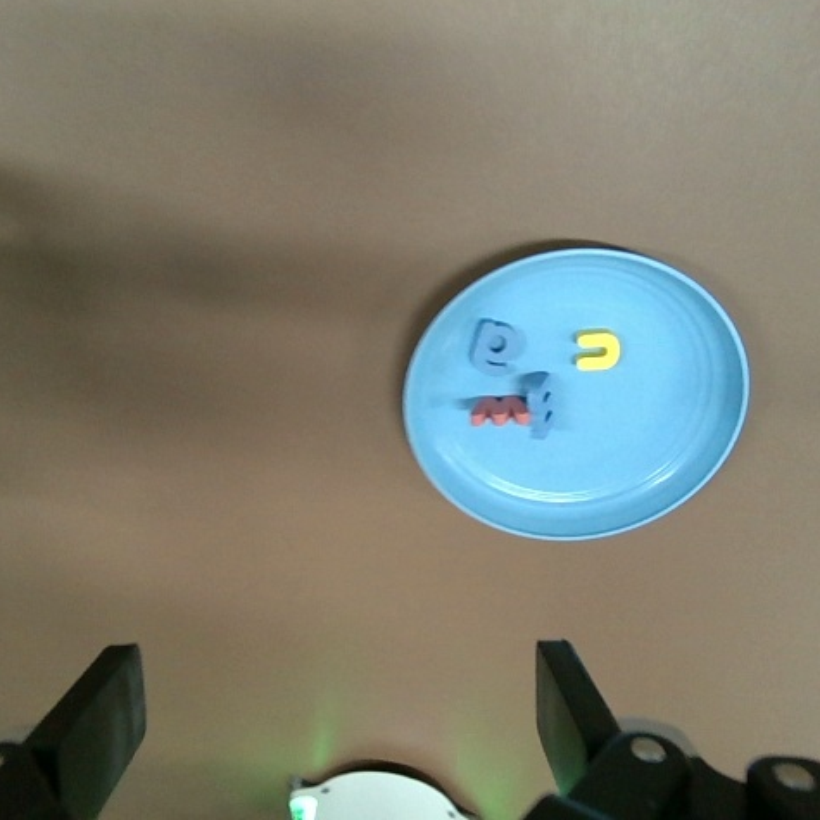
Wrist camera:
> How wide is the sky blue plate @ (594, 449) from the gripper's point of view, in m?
Approx. 0.20 m.
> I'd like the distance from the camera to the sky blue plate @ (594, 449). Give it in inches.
Approx. 17 in.
